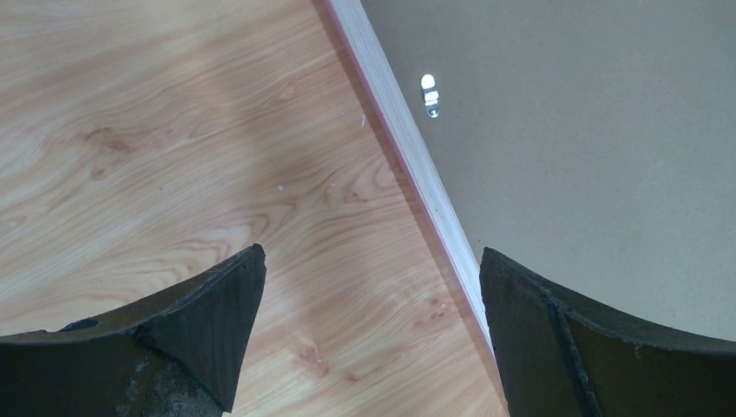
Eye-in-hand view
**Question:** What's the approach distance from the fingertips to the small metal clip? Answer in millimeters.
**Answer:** 124 millimetres

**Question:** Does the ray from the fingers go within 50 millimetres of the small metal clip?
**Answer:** yes

